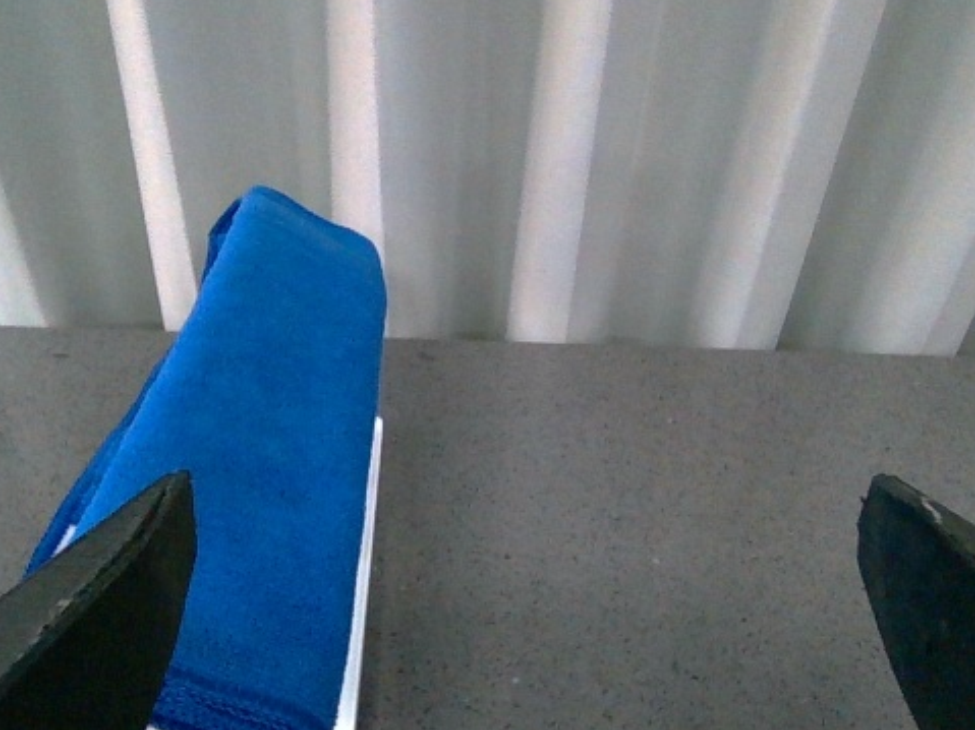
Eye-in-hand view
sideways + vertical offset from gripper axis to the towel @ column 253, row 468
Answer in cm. 8.5 cm to the left; 13.9 cm down
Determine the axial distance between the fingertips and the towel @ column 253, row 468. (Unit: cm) 17.8 cm
